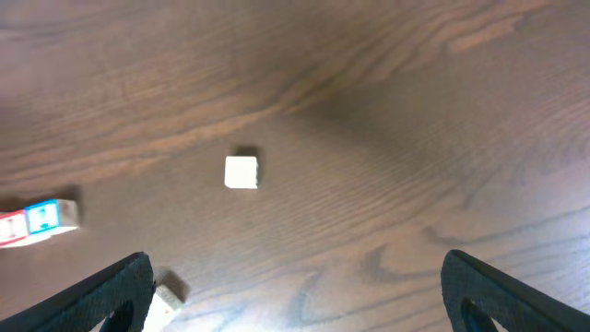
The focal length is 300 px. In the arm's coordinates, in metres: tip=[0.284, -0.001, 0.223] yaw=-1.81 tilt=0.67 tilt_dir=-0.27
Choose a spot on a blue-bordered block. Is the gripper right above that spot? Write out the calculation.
Blue-bordered block: pixel (52, 216)
Spot straight below the gripper: (288, 248)
Error right in the picture ≈ -0.235 m
Error up in the picture ≈ 0.030 m
Picture right, in the arm's axes = (cos(yaw), sin(yaw)) = (cos(-1.81), sin(-1.81)) = (-0.237, -0.972)
Picture up, in the arm's axes = (-sin(yaw), cos(yaw)) = (0.972, -0.237)
Move = error right * picture right + error up * picture up = -0.235 * (-0.237, -0.972) + 0.030 * (0.972, -0.237) = (0.085, 0.221) m
Goal = tip + move = (0.284, -0.001) + (0.085, 0.221) = (0.369, 0.220) m
Distance to move = sqrt(0.085^2 + 0.221^2) = 0.237 m
Lined up (within 0.02 m)? 0.237 >= 0.02, so no
